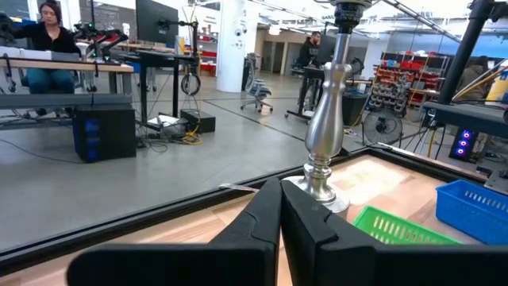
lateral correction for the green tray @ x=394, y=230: right
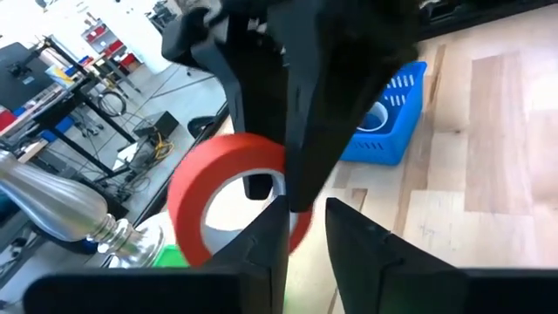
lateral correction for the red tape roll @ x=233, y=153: left
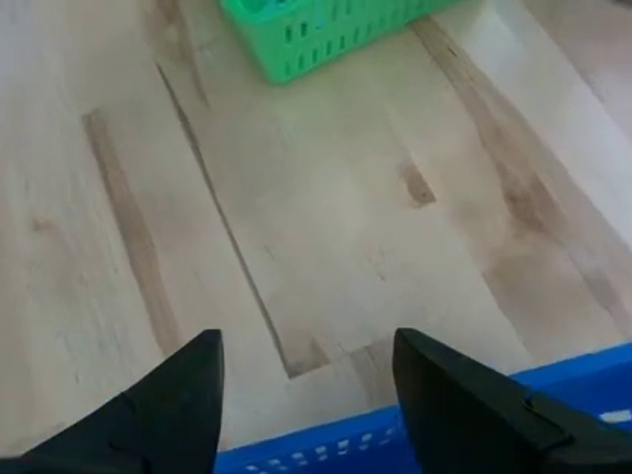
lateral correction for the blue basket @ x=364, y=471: right
